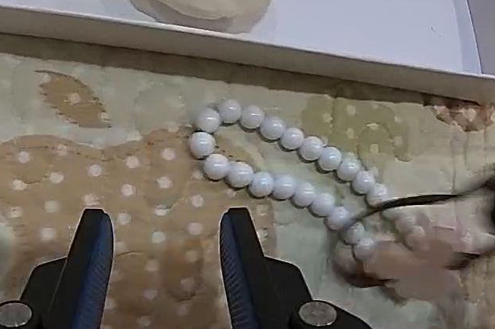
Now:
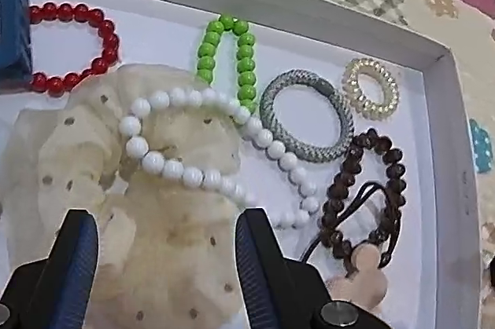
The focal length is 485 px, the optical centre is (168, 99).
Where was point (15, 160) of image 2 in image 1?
out of view
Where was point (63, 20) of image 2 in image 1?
out of view
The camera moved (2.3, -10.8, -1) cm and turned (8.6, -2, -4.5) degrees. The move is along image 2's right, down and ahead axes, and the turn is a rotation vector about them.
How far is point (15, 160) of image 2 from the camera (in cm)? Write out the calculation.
In image 1: out of view, so can't triangulate
Estimated depth ~ 19.3 cm
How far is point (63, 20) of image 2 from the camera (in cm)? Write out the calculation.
In image 1: out of view, so can't triangulate
Estimated depth ~ 27.2 cm
